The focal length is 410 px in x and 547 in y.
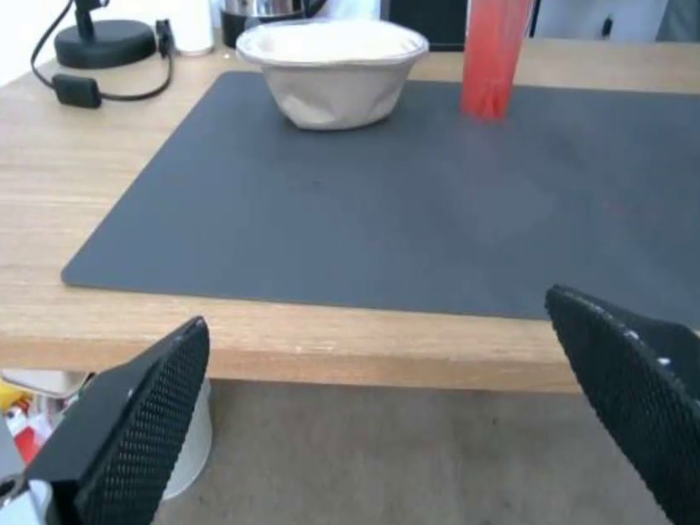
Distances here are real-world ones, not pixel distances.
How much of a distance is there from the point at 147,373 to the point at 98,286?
22.8 centimetres

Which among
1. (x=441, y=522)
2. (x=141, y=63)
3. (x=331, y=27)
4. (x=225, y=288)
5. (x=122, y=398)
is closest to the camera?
(x=122, y=398)

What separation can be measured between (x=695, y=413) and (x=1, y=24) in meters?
1.145

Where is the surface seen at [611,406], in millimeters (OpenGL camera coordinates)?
(62, -26, -97)

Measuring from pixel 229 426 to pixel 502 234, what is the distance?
914 millimetres

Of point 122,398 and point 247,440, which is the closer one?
point 122,398

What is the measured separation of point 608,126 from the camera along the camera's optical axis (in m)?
0.504

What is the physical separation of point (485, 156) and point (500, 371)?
235mm

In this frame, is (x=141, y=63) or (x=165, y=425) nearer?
(x=165, y=425)

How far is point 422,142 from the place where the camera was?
0.457m

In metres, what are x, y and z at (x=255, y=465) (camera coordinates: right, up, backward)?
(-0.234, -0.376, -0.996)

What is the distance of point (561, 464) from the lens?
1.074 m

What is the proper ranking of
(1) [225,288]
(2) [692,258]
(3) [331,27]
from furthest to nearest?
(3) [331,27] > (2) [692,258] > (1) [225,288]

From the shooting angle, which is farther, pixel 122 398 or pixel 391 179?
pixel 391 179

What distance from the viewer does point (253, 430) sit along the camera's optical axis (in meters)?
1.058

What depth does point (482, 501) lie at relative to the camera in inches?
38.53

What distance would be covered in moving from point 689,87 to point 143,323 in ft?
2.485

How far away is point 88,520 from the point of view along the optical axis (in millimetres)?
67

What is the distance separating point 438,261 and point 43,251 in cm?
30.0

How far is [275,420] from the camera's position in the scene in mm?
1082

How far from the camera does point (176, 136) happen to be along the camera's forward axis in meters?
0.452

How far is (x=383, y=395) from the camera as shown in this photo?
1.178 m

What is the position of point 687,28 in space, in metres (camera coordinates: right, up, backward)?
(0.920, 0.478, -1.154)
